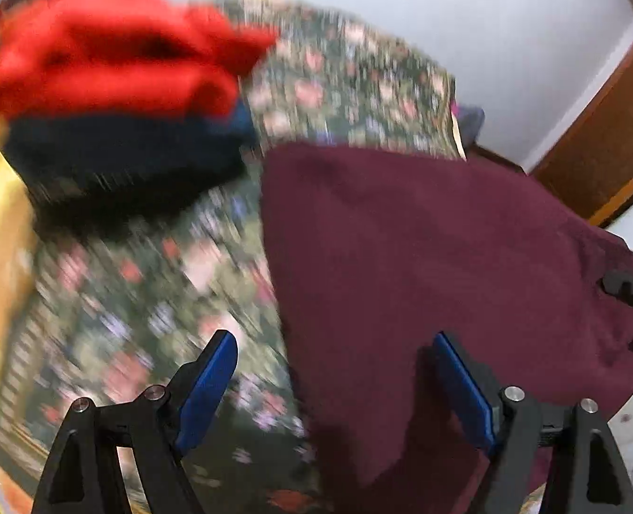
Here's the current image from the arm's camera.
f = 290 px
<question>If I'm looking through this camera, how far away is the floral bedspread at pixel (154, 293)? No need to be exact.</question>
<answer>The floral bedspread at pixel (154, 293) sits about 9 inches away.</answer>
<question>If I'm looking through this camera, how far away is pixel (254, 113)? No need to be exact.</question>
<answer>Pixel (254, 113) sits about 13 inches away.</answer>
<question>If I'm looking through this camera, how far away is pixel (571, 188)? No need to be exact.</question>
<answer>Pixel (571, 188) sits about 53 inches away.</answer>
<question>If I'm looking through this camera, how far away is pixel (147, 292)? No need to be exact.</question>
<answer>Pixel (147, 292) sits about 9 inches away.</answer>
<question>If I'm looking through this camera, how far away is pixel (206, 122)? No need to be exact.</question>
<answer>Pixel (206, 122) sits about 8 inches away.</answer>
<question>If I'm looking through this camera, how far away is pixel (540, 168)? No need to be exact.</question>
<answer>Pixel (540, 168) sits about 64 inches away.</answer>
